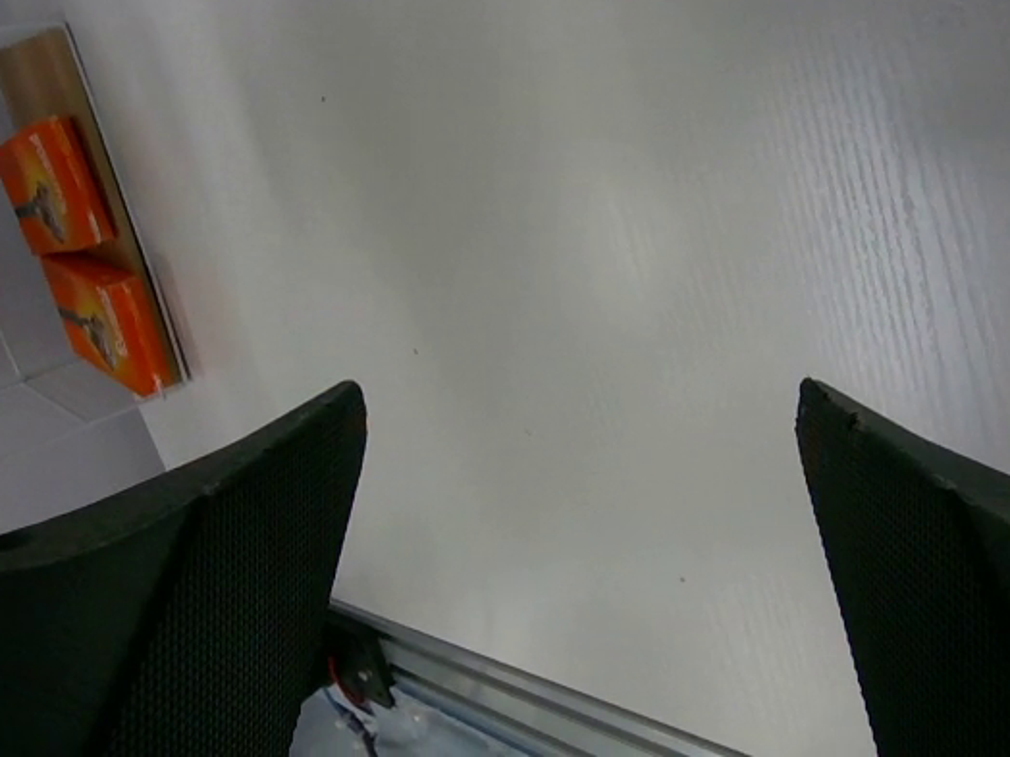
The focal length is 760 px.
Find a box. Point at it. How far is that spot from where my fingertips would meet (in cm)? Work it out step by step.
Where the fingertips would meet: pixel (576, 401), depth ≈ 14.9 cm
Box: pixel (43, 170), depth ≈ 58.8 cm
Forward = object depth − fingertip depth = 58.8 − 14.9 = 43.9 cm
Right of the fingertips ≈ -42.7 cm
Down from the fingertips ≈ -12.0 cm
Straight-line distance = √(forward² + right² + down²) = √(43.9² + (-42.7)² + (-12.0)²) = 62.4 cm
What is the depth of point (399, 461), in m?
0.45
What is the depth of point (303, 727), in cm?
76.4
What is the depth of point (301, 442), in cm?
11.6
